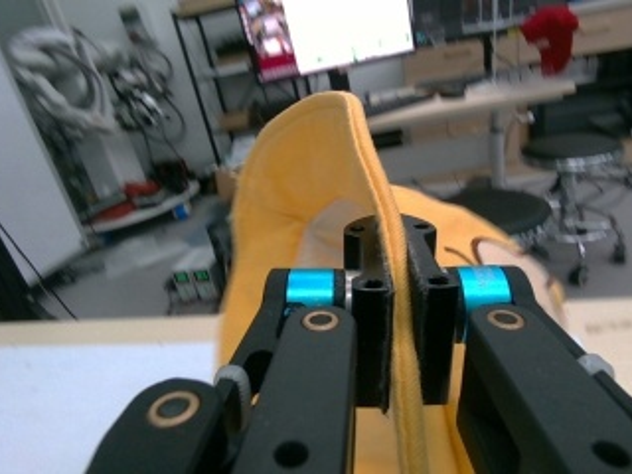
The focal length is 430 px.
Tell me which of the point at 625,125 and the point at 176,121 is more distant from the lens.
the point at 176,121
Can you tell how far the point at 214,186 is from the camera? In cm, please. Round it. Don't use digits.
three hundred thirty-three centimetres
Tell me how far into the scene the point at 198,64 sits, measured from the camera. In cm, please. Round it. Don't use digits.
three hundred nineteen centimetres
Estimate the camera's range to the point at 105,352. In cm, please. Round it. Don't use digits.
forty-seven centimetres
need distance the point at 625,125 to the point at 198,64
In cm, please. Round it. Don't use digits.
two hundred eighty centimetres
What's the camera's distance to the point at 316,81? In cm, please. Round it. Don't use digits.
three hundred seven centimetres
how far apart the point at 214,186 and the point at 316,81
In cm, please. Round it. Don't use digits.
one hundred ten centimetres
